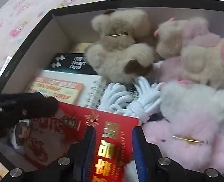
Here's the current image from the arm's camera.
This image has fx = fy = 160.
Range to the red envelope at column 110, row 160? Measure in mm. 136 mm
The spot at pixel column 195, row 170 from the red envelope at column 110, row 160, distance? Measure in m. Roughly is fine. 0.07 m
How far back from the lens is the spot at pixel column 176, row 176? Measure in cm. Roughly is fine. 7 cm
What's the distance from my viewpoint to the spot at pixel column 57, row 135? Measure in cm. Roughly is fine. 17 cm
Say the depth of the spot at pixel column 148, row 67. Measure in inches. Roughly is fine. 7 in
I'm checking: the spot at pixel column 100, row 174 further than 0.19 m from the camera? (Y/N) N
